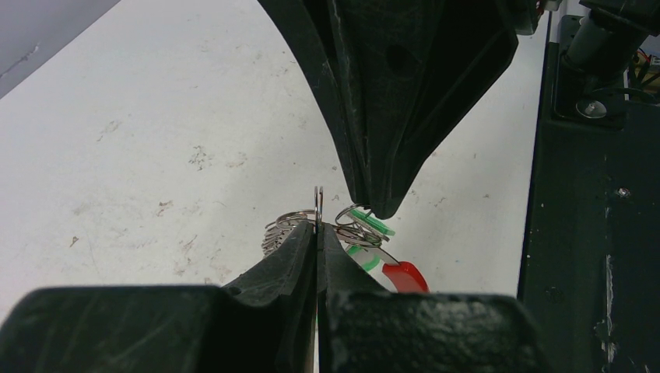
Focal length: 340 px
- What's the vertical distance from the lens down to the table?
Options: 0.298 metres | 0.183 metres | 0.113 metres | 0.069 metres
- 0.298 metres
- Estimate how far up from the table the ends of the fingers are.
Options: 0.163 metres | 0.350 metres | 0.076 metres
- 0.163 metres
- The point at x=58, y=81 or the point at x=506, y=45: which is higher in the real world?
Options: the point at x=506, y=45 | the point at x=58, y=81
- the point at x=506, y=45
